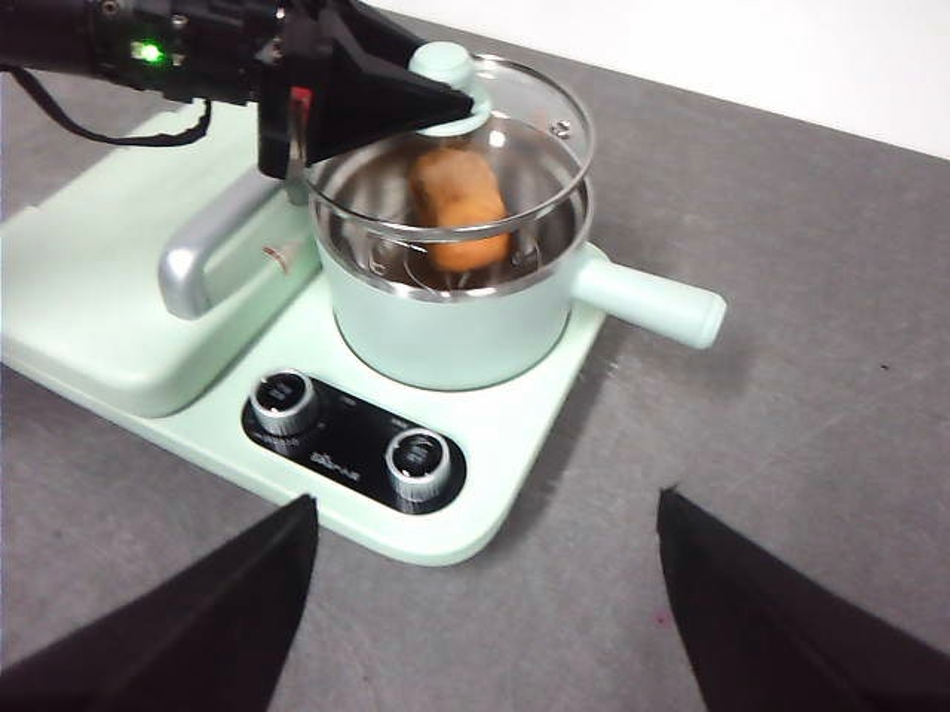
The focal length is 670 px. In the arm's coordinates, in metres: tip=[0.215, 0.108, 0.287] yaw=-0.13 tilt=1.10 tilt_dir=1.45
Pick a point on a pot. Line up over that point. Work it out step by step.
Pot: at (447, 318)
Spot straight below the gripper: below the picture
Offset right in the picture ~ -0.023 m
Offset up in the picture ~ 0.179 m
Picture right, in the arm's axes = (cos(yaw), sin(yaw)) = (cos(-0.13), sin(-0.13)) = (0.992, -0.130)
Picture up, in the arm's axes = (-sin(yaw), cos(yaw)) = (0.130, 0.992)
Move = offset right * picture right + offset up * picture up = -0.023 * (0.992, -0.130) + 0.179 * (0.130, 0.992) = (0.000, 0.181) m
New position = tip + move = (0.215, 0.108) + (0.000, 0.181) = (0.215, 0.289) m
Length of the move = sqrt(0.000**2 + 0.181**2) = 0.181 m
Lined up before moving (within 0.02 m)? 0.181 >= 0.02, so no
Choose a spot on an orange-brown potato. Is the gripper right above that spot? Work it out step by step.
Orange-brown potato: at (462, 205)
Spot straight below the gripper: below the picture
Offset right in the picture ~ -0.017 m
Offset up in the picture ~ 0.244 m
Picture right, in the arm's axes = (cos(yaw), sin(yaw)) = (cos(-0.13), sin(-0.13)) = (0.992, -0.130)
Picture up, in the arm's axes = (-sin(yaw), cos(yaw)) = (0.130, 0.992)
Move = offset right * picture right + offset up * picture up = -0.017 * (0.992, -0.130) + 0.244 * (0.130, 0.992) = (0.015, 0.244) m
New position = tip + move = (0.215, 0.108) + (0.015, 0.244) = (0.230, 0.352) m
Length of the move = sqrt(0.015**2 + 0.244**2) = 0.244 m
Lined up (within 0.02 m)? 0.244 >= 0.02, so no
